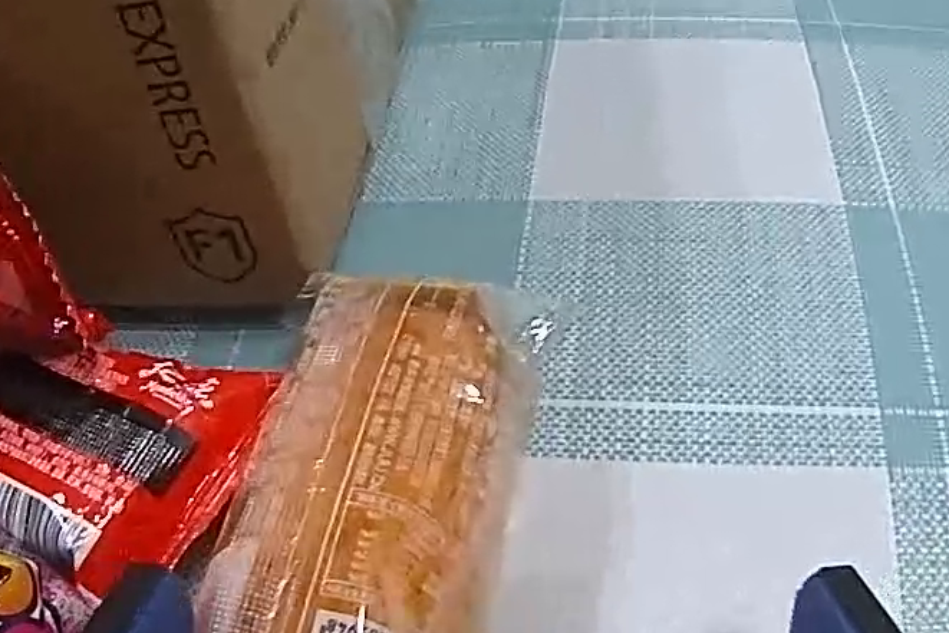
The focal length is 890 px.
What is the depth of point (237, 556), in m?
0.134
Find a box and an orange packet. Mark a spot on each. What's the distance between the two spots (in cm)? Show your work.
Box: pixel (105, 45), depth: about 14.8 cm
Orange packet: pixel (365, 533), depth: about 13.5 cm
Difference across the image: about 10.1 cm
Depth difference = 14.8 - 13.5 = 1.3 cm
Straight-line distance = sqrt(difference across the image^2 + depth difference^2) = sqrt(10.1^2 + 1.3^2) = 10.2 cm
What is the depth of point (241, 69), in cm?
15.8
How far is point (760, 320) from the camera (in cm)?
19.1
